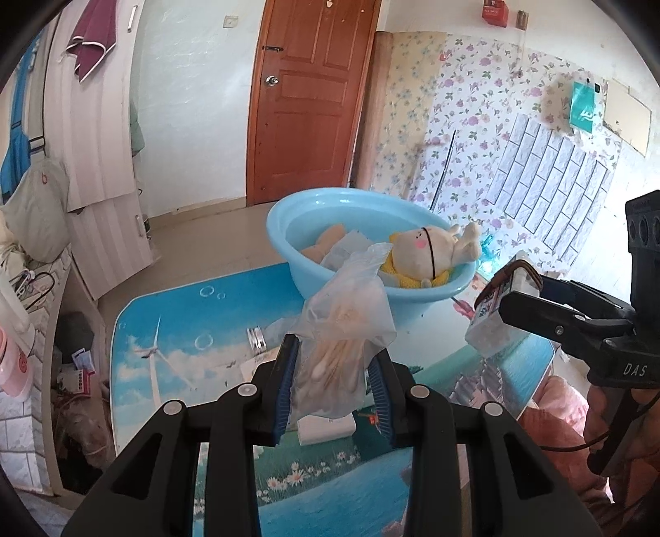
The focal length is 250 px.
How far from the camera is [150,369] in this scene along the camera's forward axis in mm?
201

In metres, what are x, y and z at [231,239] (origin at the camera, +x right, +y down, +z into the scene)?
(-0.571, -0.217, 1.368)

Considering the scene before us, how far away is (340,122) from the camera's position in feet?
5.484

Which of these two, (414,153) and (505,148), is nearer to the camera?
(505,148)

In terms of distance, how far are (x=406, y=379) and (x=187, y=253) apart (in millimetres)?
1393

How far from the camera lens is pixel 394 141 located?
64.61 inches

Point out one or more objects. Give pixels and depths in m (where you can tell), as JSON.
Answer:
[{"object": "metal ring", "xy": [257, 340]}, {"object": "light blue basin", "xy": [289, 231]}, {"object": "plush toy", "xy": [425, 252], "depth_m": 0.267}, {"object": "picture-printed tabletop", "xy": [164, 327], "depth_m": 0.248}, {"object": "white box", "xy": [326, 428], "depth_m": 0.171}]

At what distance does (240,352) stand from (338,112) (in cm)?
188.0

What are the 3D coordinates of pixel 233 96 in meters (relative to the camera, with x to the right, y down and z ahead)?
(-0.577, -1.070, 1.137)

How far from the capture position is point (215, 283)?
1.042ft

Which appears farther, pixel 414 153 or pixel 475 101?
pixel 414 153

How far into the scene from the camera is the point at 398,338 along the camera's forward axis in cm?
28.6

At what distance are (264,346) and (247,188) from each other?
161.9cm

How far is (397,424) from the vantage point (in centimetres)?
6.8

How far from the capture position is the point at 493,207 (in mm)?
1224

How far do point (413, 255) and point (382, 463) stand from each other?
215mm

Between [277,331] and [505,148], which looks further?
[505,148]

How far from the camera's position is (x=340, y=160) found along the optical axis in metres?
1.901
